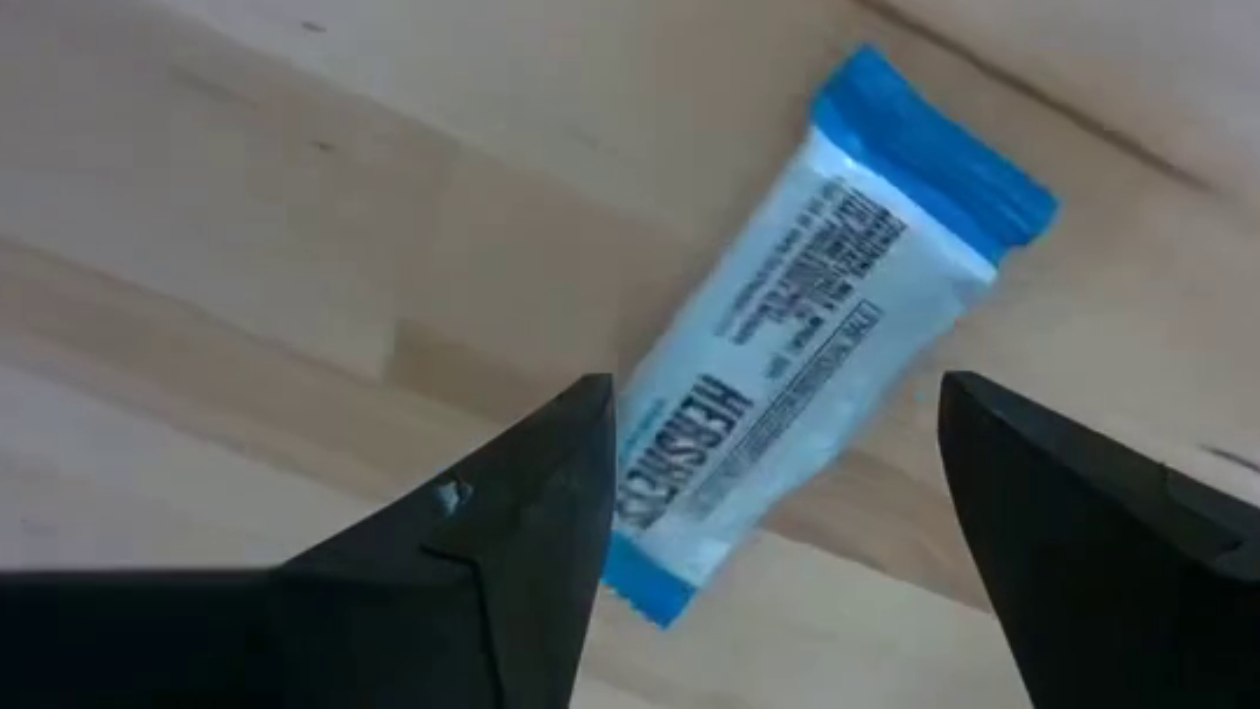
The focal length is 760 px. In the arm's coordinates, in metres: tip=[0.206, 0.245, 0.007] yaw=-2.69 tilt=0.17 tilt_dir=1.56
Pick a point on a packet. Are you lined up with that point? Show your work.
Packet: at (899, 208)
Where the gripper would land: (799, 399)
Offset right in the image ~ 0.012 m
Offset up in the image ~ 0.030 m
Image right, in the arm's axes = (cos(yaw), sin(yaw)) = (cos(-2.69), sin(-2.69)) = (-0.900, -0.436)
Image up, in the arm's axes = (-sin(yaw), cos(yaw)) = (0.436, -0.900)
Move = offset right * image right + offset up * image up = 0.012 * (-0.900, -0.436) + 0.030 * (0.436, -0.900) = (0.002, -0.032) m
Goal = tip + move = (0.206, 0.245) + (0.002, -0.032) = (0.208, 0.213) m
Distance to move = sqrt(0.002**2 + (-0.032)**2) = 0.032 m
Lined up (within 0.02 m)? 0.032 >= 0.02, so no
